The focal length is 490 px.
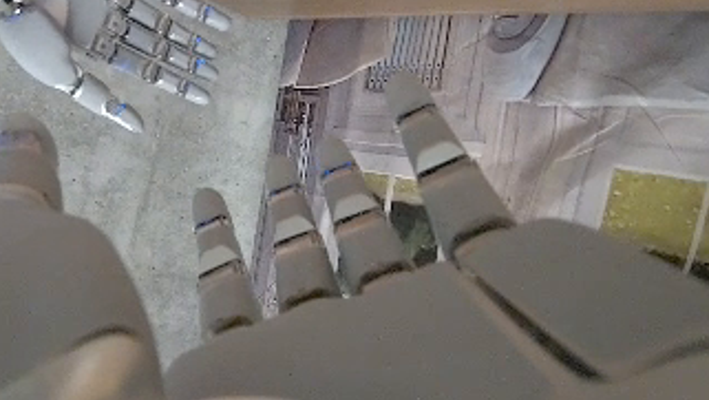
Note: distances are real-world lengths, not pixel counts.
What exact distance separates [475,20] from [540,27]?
0.271ft

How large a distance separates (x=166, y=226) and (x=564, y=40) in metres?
0.683

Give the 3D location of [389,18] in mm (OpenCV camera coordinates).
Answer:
(48, -264, 798)

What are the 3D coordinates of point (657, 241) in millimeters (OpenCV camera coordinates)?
(279, 35, 549)

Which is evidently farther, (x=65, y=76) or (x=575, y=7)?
(x=575, y=7)

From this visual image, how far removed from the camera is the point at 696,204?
1.767 feet

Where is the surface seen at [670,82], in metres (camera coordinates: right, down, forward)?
(0.304, -0.109, 0.568)

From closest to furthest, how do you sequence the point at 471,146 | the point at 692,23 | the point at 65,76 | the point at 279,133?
1. the point at 65,76
2. the point at 692,23
3. the point at 471,146
4. the point at 279,133

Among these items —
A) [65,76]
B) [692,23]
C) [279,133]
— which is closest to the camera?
[65,76]

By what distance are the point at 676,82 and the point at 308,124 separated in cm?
50.6

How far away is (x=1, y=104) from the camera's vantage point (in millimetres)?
634

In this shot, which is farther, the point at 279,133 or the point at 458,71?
the point at 279,133

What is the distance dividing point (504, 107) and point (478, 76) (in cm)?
5.4

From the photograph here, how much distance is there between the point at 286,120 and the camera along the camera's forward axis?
911mm

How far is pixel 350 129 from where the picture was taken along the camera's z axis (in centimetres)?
82.0

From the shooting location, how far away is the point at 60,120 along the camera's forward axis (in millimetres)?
703

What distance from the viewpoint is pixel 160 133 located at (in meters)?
0.841

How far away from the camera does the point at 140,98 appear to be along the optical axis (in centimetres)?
79.8

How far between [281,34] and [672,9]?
0.614 metres

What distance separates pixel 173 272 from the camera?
91.9 centimetres

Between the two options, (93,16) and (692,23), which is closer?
(93,16)

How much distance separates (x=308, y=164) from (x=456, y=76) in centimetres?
28.4

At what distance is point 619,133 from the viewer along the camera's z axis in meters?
0.589
